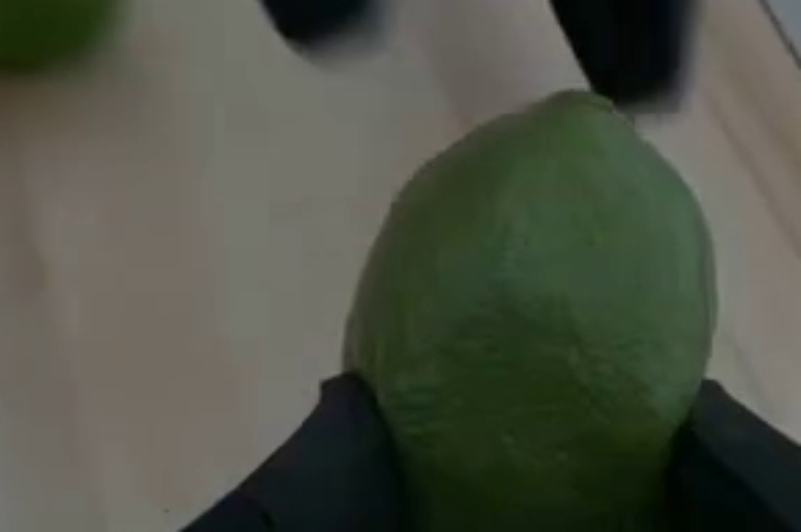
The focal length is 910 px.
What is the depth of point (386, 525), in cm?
8.9
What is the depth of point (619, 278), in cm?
8.9
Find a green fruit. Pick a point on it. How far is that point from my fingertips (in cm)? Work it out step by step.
Where the fingertips would meet: pixel (535, 416), depth ~ 10.9 cm
Green fruit: pixel (533, 347), depth ~ 8.7 cm
Ahead = object depth - fingertip depth = 8.7 - 10.9 = -2.2 cm
Right of the fingertips ~ -0.2 cm
Down from the fingertips ~ -1.0 cm
Distance = sqrt(ahead**2 + right**2 + down**2) = sqrt((-2.2)**2 + (-0.2)**2 + (-1.0)**2) = 2.4 cm
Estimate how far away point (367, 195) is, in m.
0.22
